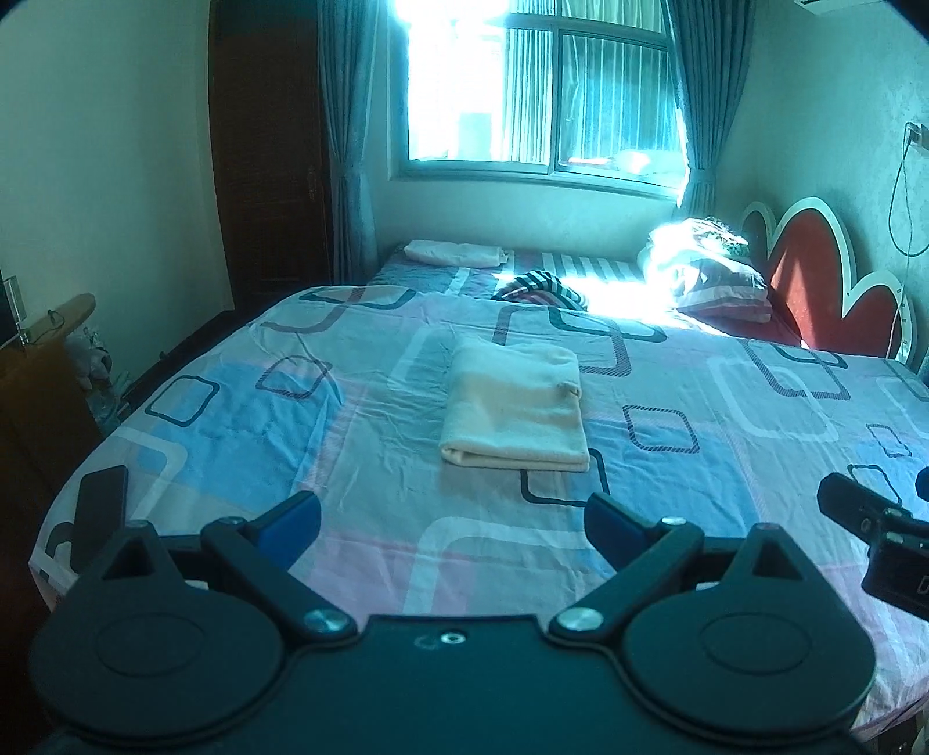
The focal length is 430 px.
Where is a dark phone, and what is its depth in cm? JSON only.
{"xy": [99, 517], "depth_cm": 37.2}
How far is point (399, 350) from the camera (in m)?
0.750
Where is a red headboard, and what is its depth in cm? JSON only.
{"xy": [813, 285], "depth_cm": 132.4}
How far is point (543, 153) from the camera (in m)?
2.115
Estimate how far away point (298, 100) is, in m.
1.935
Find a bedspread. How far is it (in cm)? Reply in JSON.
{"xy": [233, 419], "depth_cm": 56.0}
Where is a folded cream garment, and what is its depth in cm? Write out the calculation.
Position in the image: (514, 407)
Opposite edges: (446, 400), (581, 409)
Span in pixels = √((581 − 446)² + (409 − 400)²) = 135 px
Real span ≈ 18.1 cm
Depth = focal length × real span ÷ span in pixels = 430 × 18.1 ÷ 135 = 57.7 cm
